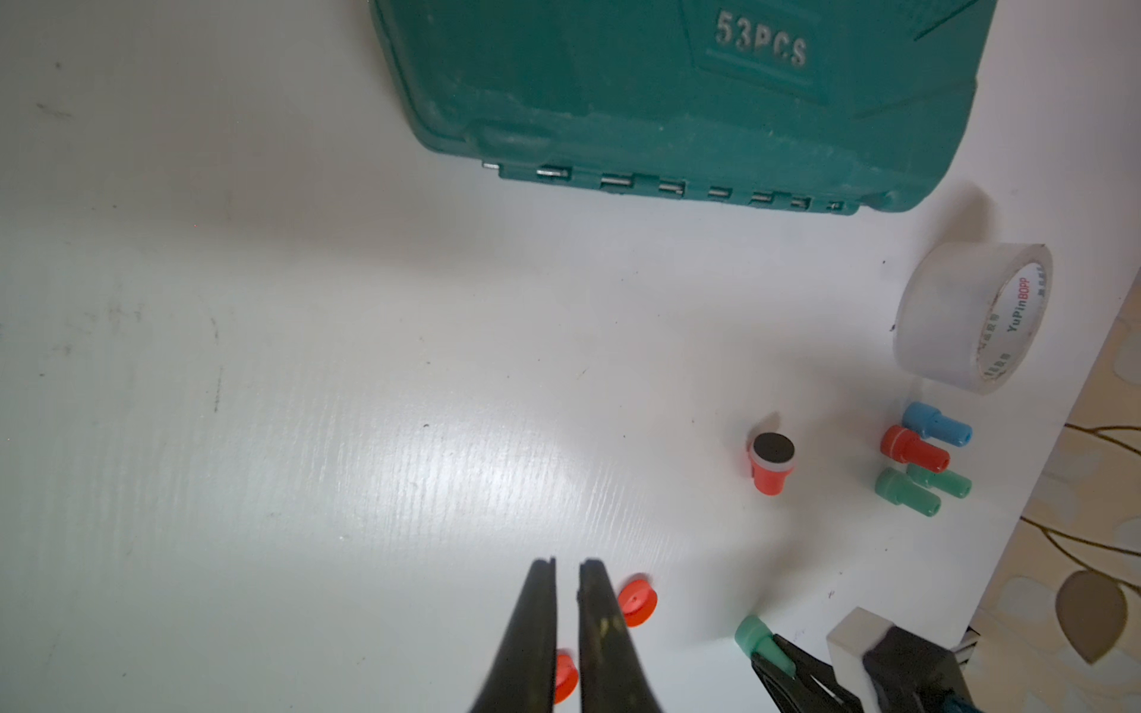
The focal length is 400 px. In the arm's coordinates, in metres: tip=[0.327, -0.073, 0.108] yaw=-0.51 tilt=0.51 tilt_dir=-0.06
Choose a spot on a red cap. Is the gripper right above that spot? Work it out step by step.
Red cap: pixel (901, 444)
Going straight down, the gripper lands at: (473, 426)
Error right in the picture ≈ 0.335 m
Error up in the picture ≈ -0.073 m
Picture right, in the arm's axes = (cos(yaw), sin(yaw)) = (cos(-0.51), sin(-0.51)) = (0.873, -0.488)
Picture up, in the arm's axes = (-sin(yaw), cos(yaw)) = (0.488, 0.873)
Move = error right × picture right + error up × picture up = 0.335 × (0.873, -0.488) + (-0.073) × (0.488, 0.873) = (0.257, -0.227) m
Target = tip + move = (0.327, -0.073) + (0.257, -0.227) = (0.584, -0.300) m
Distance to move = √(0.257² + (-0.227)²) = 0.343 m
Lined up (within 0.02 m)? 0.343 ≥ 0.02, so no
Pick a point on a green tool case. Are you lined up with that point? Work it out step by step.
Green tool case: pixel (794, 105)
Going straight down, the gripper lands at: (473, 426)
Error right in the picture ≈ 0.102 m
Error up in the picture ≈ 0.117 m
Picture right, in the arm's axes = (cos(yaw), sin(yaw)) = (cos(-0.51), sin(-0.51)) = (0.873, -0.488)
Picture up, in the arm's axes = (-sin(yaw), cos(yaw)) = (0.488, 0.873)
Move = error right × picture right + error up × picture up = 0.102 × (0.873, -0.488) + 0.117 × (0.488, 0.873) = (0.146, 0.052) m
Target = tip + move = (0.327, -0.073) + (0.146, 0.052) = (0.473, -0.021) m
Distance to move = √(0.146² + 0.052²) = 0.155 m
Lined up (within 0.02 m)? 0.155 ≥ 0.02, so no
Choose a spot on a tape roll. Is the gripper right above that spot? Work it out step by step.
Tape roll: pixel (976, 295)
Going straight down, the gripper lands at: (473, 426)
Error right in the picture ≈ 0.315 m
Error up in the picture ≈ 0.043 m
Picture right, in the arm's axes = (cos(yaw), sin(yaw)) = (cos(-0.51), sin(-0.51)) = (0.873, -0.488)
Picture up, in the arm's axes = (-sin(yaw), cos(yaw)) = (0.488, 0.873)
Move = error right × picture right + error up × picture up = 0.315 × (0.873, -0.488) + 0.043 × (0.488, 0.873) = (0.296, -0.116) m
Target = tip + move = (0.327, -0.073) + (0.296, -0.116) = (0.623, -0.189) m
Distance to move = √(0.296² + (-0.116)²) = 0.318 m
Lined up (within 0.02 m)? 0.318 ≥ 0.02, so no
